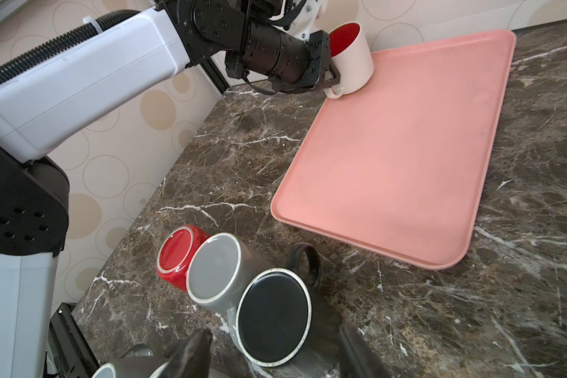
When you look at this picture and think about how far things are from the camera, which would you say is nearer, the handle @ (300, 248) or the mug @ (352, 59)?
The handle.
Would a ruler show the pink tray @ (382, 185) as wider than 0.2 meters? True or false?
True.
